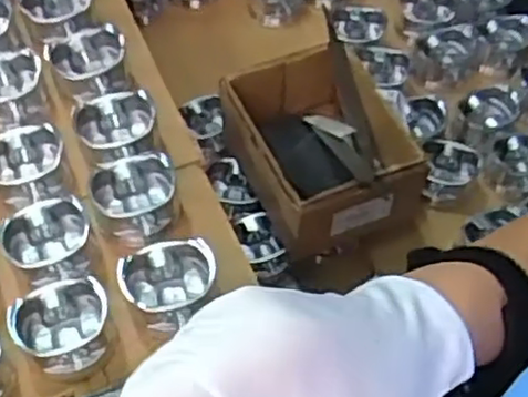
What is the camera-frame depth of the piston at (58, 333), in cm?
62.0
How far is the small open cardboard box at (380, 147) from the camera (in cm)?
84.3
